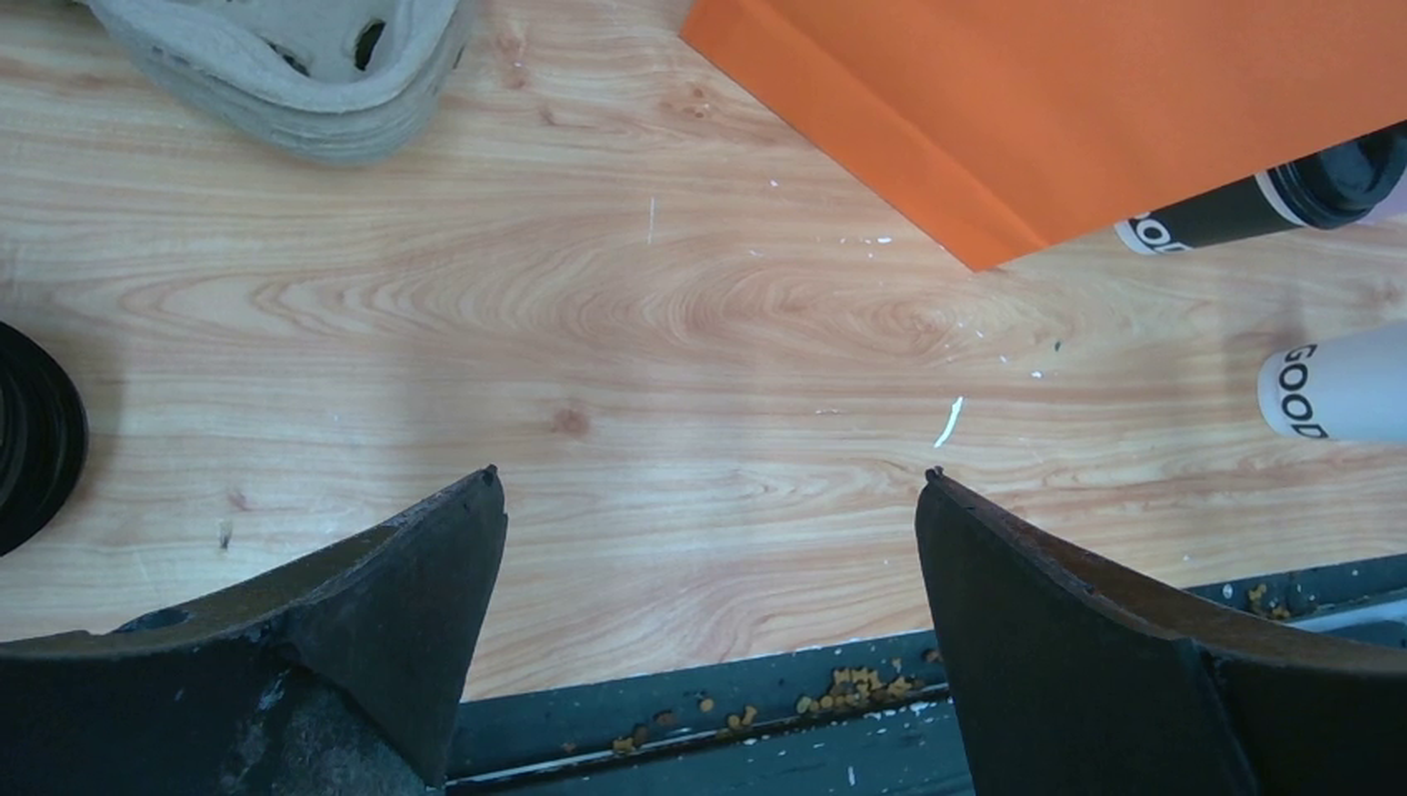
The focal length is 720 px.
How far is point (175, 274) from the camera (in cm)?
27.2
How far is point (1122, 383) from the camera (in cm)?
44.9
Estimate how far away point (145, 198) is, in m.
0.270
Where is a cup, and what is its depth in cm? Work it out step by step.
Position in the image: (1331, 385)
Edges: (1332, 340), (1332, 438)
Size in pixels = 438 - 340 = 98 px
True size ≈ 6.4 cm
Depth = focal length · true size / size in pixels = 720 · 6.4 / 98 = 47.0 cm
